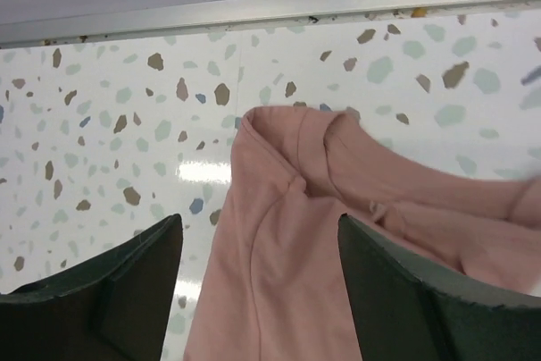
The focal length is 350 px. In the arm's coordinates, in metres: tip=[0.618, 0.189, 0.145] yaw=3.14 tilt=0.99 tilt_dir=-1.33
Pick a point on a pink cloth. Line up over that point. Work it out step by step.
Pink cloth: pixel (274, 327)
Where the gripper would land: (315, 215)
Error right in the picture ~ -0.034 m
Error up in the picture ~ -0.087 m
Picture right, in the arm's axes = (cos(yaw), sin(yaw)) = (cos(3.14), sin(3.14)) = (-1.000, 0.002)
Picture up, in the arm's axes = (-sin(yaw), cos(yaw)) = (-0.002, -1.000)
Move = error right * picture right + error up * picture up = -0.034 * (-1.000, 0.002) + (-0.087) * (-0.002, -1.000) = (0.034, 0.087) m
Target = tip + move = (0.618, 0.189) + (0.034, 0.087) = (0.652, 0.276) m
Distance to move = sqrt(0.034**2 + 0.087**2) = 0.093 m
Already lined up (within 0.02 m)? 0.093 >= 0.02, so no
